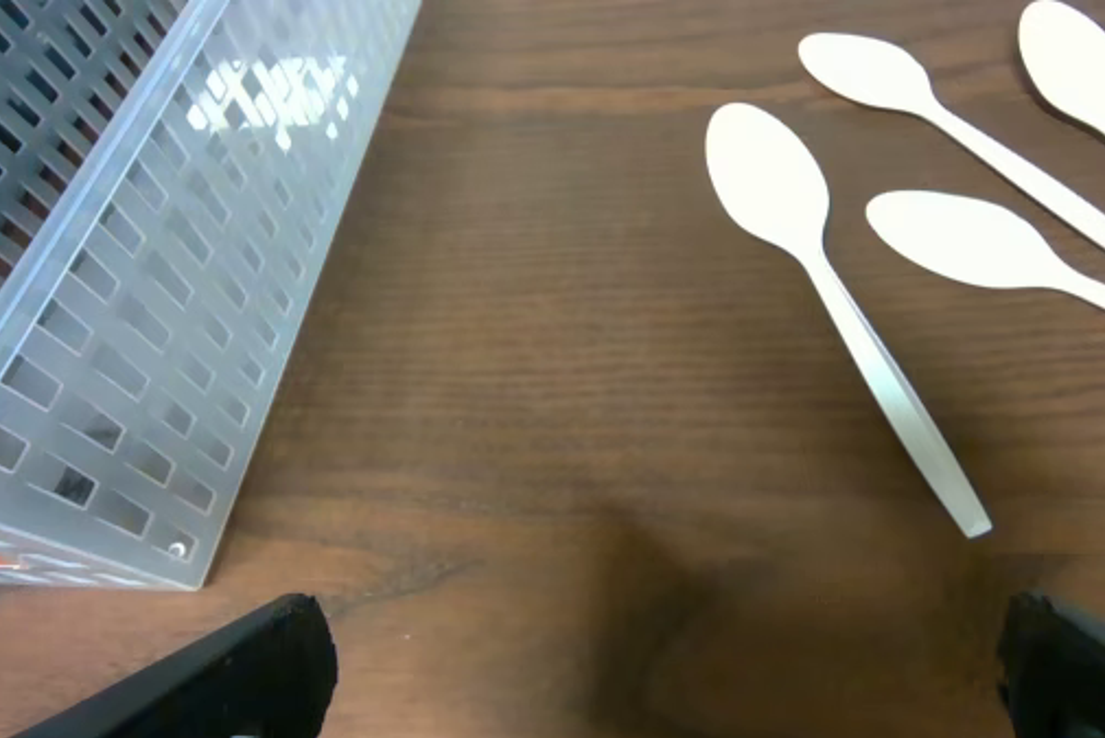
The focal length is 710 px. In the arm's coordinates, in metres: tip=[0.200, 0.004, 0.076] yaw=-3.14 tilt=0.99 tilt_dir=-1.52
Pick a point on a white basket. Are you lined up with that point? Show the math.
White basket: pixel (169, 117)
Spot straight below the gripper: (677, 732)
Gap right in the image ≈ -0.123 m
Gap up in the image ≈ 0.129 m
Image right, in the arm's axes = (cos(yaw), sin(yaw)) = (cos(-3.14), sin(-3.14)) = (-1.000, -0.002)
Image up, in the arm's axes = (-sin(yaw), cos(yaw)) = (0.002, -1.000)
Move = gap right × image right + gap up × image up = -0.123 × (-1.000, -0.002) + 0.129 × (0.002, -1.000) = (0.123, -0.129) m
Target = tip + move = (0.200, 0.004) + (0.123, -0.129) = (0.323, -0.125) m
Length of the move = √(0.123² + (-0.129)²) = 0.178 m
Lined up (within 0.02 m)? 0.178 ≥ 0.02, so no
